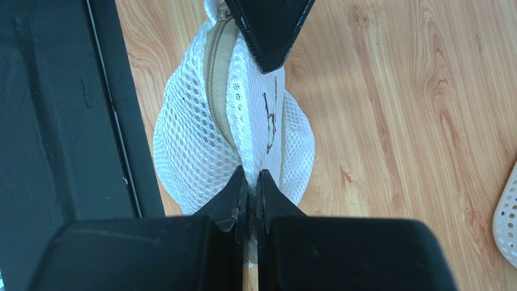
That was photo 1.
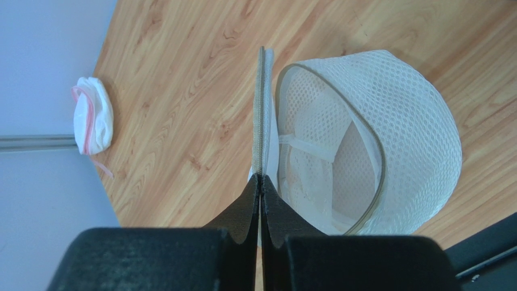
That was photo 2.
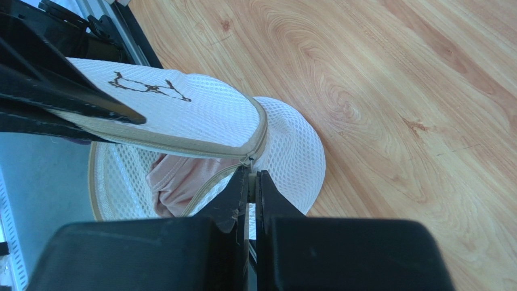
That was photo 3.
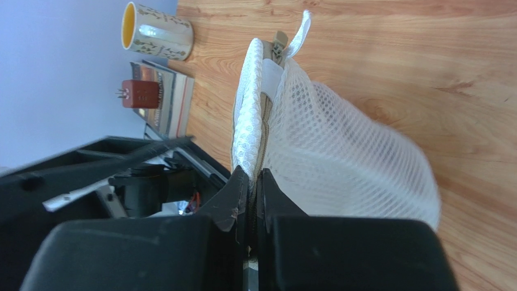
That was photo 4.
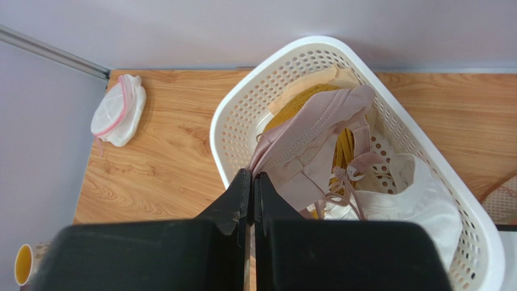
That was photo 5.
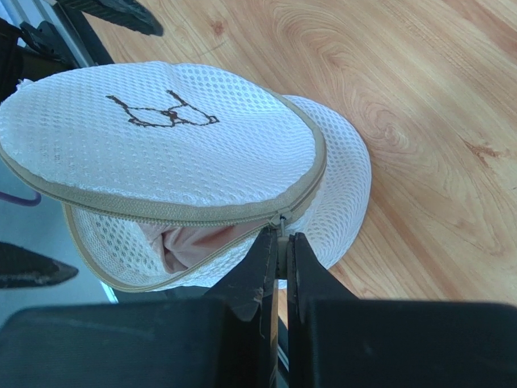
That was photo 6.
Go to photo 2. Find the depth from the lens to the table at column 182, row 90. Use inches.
Approximately 17.8 in
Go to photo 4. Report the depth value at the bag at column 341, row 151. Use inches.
Approximately 6.7 in
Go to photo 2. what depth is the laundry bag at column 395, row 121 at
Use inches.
Approximately 7.7 in
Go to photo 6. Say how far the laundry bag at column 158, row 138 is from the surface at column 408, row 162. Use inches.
Approximately 7.3 in
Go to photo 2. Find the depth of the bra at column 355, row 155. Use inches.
Approximately 8.9 in
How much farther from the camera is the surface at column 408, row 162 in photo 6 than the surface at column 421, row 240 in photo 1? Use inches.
9.2 in
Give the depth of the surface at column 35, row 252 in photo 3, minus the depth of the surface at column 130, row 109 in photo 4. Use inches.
-8.0 in
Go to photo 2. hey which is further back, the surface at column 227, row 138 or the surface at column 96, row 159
The surface at column 96, row 159
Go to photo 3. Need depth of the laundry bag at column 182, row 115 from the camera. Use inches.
Approximately 5.8 in
